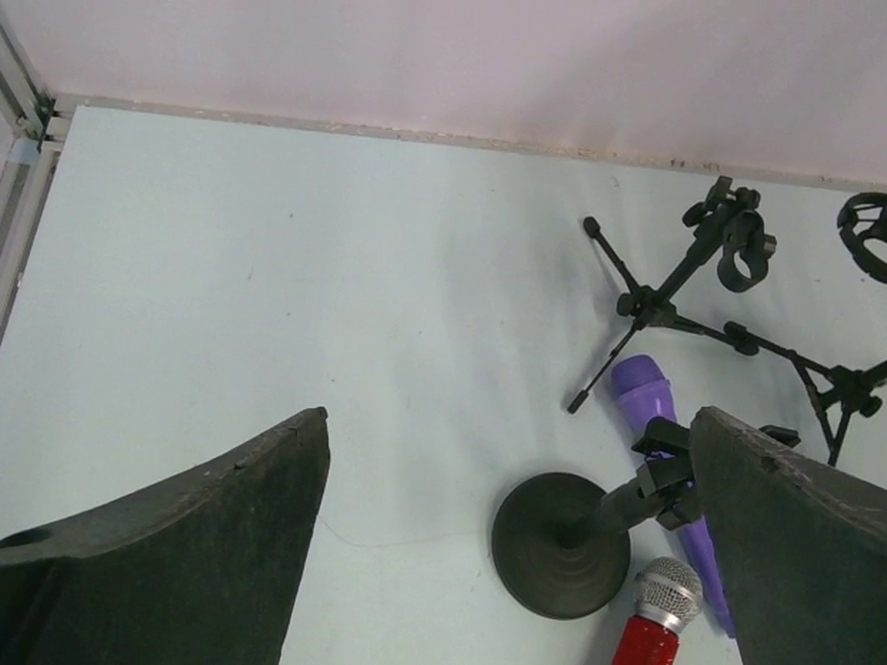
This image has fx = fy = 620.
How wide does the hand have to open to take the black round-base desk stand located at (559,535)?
10.8 centimetres
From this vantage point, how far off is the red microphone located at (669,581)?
44.1 centimetres
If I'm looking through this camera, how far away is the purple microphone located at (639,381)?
51.8 centimetres
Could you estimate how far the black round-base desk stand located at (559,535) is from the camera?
46.6 centimetres
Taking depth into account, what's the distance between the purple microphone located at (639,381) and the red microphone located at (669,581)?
15.9 centimetres
